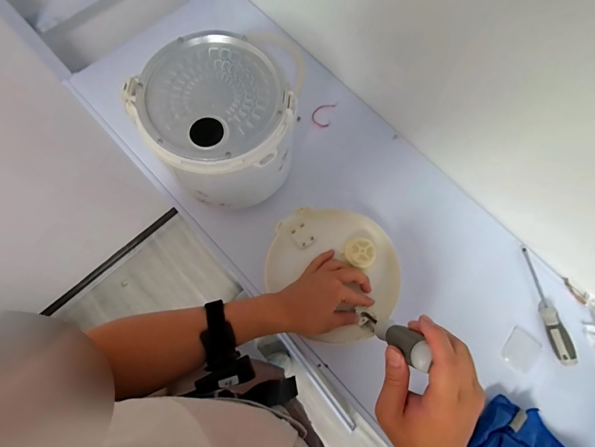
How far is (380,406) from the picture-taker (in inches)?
12.03

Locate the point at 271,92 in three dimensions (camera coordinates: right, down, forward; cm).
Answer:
(-3.4, -16.9, 42.2)

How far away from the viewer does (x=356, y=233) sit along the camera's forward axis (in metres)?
0.541

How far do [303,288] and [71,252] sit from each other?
1.220 m

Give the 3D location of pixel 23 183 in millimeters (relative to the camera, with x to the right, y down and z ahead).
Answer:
(-840, -123, 1006)

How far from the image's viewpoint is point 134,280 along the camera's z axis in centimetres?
153.7

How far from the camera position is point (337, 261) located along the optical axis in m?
0.507

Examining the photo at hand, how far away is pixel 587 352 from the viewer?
20.61 inches

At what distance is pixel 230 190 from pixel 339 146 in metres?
0.233

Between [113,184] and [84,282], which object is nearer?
[113,184]

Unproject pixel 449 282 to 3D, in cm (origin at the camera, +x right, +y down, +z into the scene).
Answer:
(25.7, 10.0, 55.5)

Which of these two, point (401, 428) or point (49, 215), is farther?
point (49, 215)

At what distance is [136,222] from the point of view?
4.685 feet

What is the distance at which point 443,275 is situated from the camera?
1.829 ft

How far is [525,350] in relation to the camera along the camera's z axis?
0.534 m

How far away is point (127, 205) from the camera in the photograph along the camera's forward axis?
1347 mm

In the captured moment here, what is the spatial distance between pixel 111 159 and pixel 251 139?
1006 millimetres

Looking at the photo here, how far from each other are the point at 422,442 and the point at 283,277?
0.278 meters

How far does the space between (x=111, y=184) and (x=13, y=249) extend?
376 mm

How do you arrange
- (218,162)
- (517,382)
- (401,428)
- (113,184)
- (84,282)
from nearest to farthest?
(401,428), (218,162), (517,382), (113,184), (84,282)

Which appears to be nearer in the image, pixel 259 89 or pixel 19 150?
pixel 259 89

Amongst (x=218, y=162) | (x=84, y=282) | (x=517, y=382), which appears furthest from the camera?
(x=84, y=282)

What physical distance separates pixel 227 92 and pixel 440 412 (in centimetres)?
41.3
